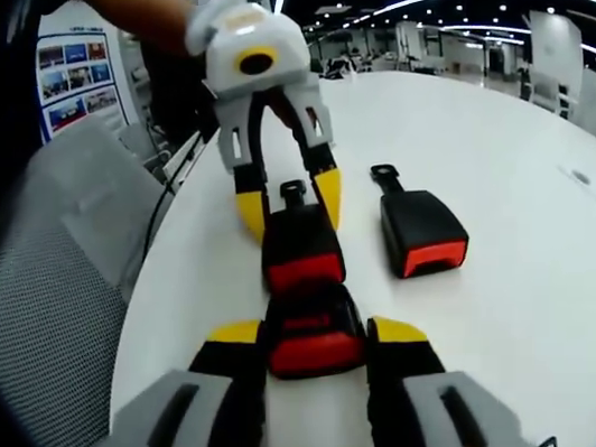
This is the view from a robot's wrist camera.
The spot at pixel [129, 127] or the spot at pixel [368, 89]: which one is farther away from the camera?
A. the spot at pixel [368, 89]
B. the spot at pixel [129, 127]
B. the spot at pixel [129, 127]
Camera distance of the spot at pixel [323, 268]?
A. 2.4 in
B. 11.3 in
C. 1.1 in
D. 5.3 in
D. 5.3 in
By how much does the camera's distance to the spot at pixel [113, 151] exceed its distance to the spot at pixel [289, 90]?
A. 2.8 in
B. 5.0 in
C. 1.6 in
A. 2.8 in
